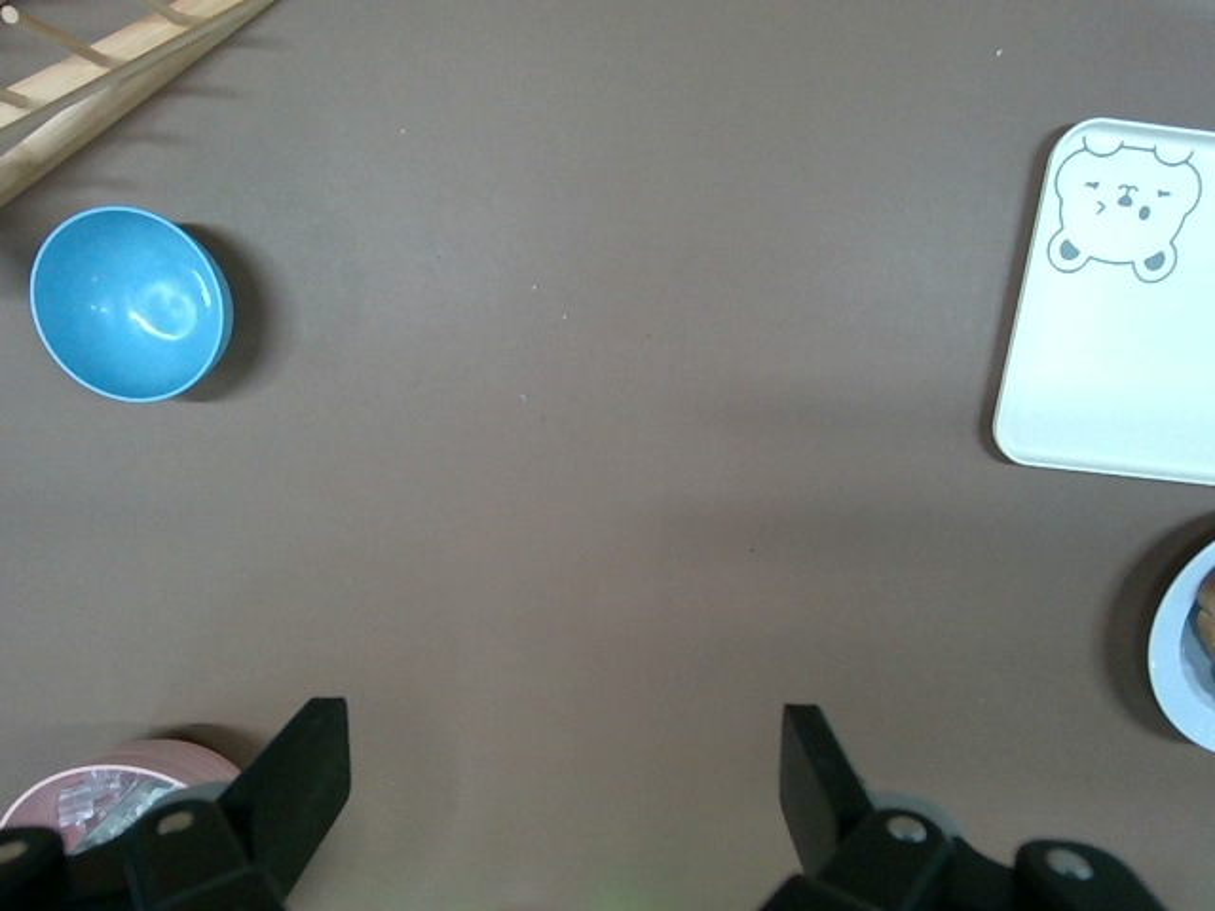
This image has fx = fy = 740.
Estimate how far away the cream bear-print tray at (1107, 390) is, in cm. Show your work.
Physical span ≈ 27.0 cm
Opposite edges: (1102, 471), (1140, 123)
Apparent span = sqrt((1140 - 1102)^2 + (471 - 123)^2) = 350 px
Depth = focal length * physical span / apparent span = 740 * 27.0 / 350 = 57.1 cm
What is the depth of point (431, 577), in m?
0.611
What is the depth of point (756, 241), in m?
0.569
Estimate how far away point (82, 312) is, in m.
0.533
